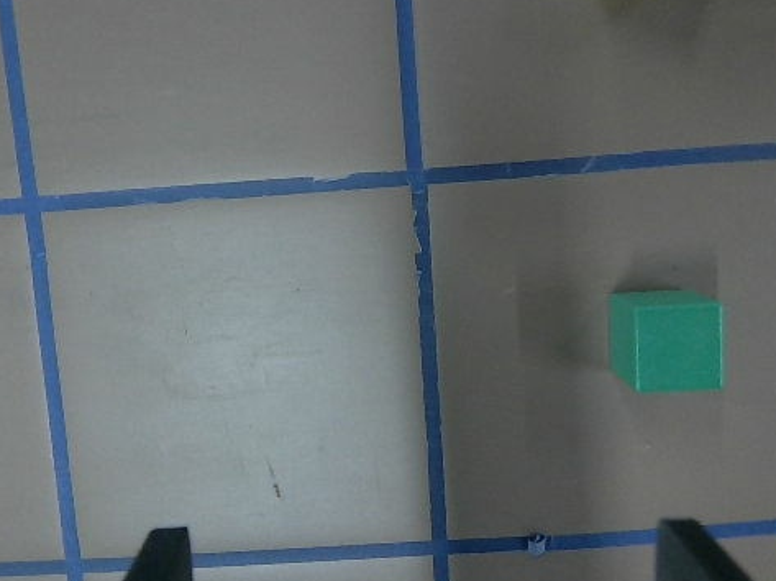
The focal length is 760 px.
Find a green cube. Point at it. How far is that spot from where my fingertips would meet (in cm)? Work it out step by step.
Where the fingertips would meet: pixel (417, 540), depth ≈ 16.0 cm
Green cube: pixel (666, 333), depth ≈ 41.8 cm
Ahead = object depth - fingertip depth = 41.8 - 16.0 = 25.8 cm
Right of the fingertips ≈ 15.7 cm
Down from the fingertips ≈ -2.1 cm
Straight-line distance = √(ahead² + right² + down²) = √(25.8² + 15.7² + (-2.1)²) = 30.3 cm
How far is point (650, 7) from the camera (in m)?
0.445
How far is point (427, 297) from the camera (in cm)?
47.0
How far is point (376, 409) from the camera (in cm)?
48.0
